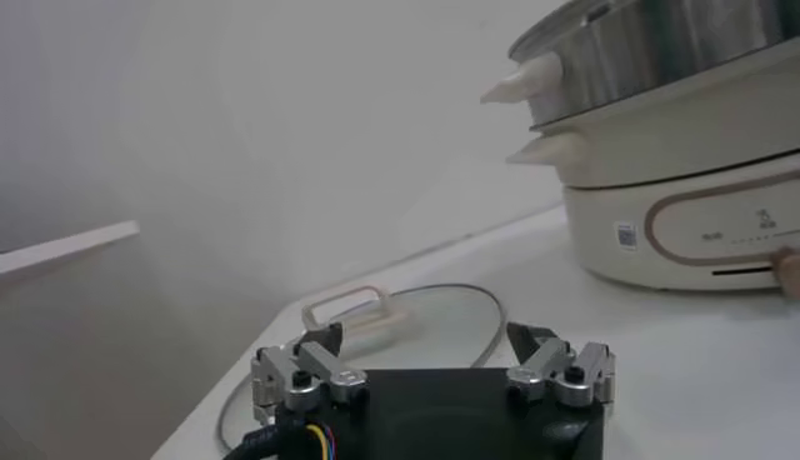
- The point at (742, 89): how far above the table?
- 133 millimeters
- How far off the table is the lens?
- 163 millimeters
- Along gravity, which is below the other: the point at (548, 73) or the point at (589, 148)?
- The point at (589, 148)
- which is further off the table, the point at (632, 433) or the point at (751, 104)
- The point at (751, 104)
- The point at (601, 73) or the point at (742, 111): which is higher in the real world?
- The point at (601, 73)
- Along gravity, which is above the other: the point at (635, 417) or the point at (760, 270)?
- The point at (760, 270)
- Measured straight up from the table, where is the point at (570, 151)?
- 125 millimeters
